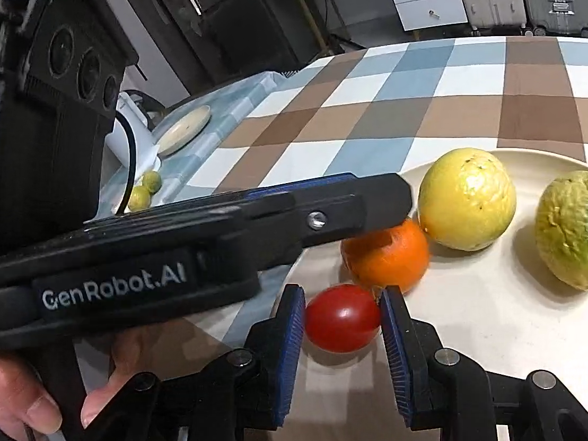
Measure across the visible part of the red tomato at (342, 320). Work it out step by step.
Real span ≈ 2.7 cm
Opposite edges: (342, 284), (342, 353)
Span in the image = 353 − 284 = 69 px
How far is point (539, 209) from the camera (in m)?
0.121
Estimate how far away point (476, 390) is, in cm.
6.2
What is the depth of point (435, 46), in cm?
35.8
